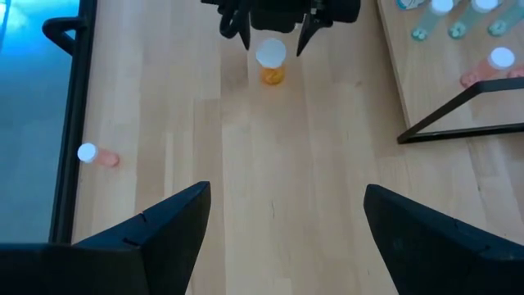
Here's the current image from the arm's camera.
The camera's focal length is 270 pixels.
end effector approach distance the round white cap near (501,58) (centimetres)	24.1
Image vertical correction to aim the gripper at the round white cap near (501,58)	up
the black frame rail near (510,83) left/right of gripper	right
L/R of the round white cap near (501,58) w.r.t. gripper	right
Own-frame vertical fingertip shift toward the black frame rail near (510,83)	up
gripper advance to level with the black frame rail near (510,83) (centimetres)	14.5
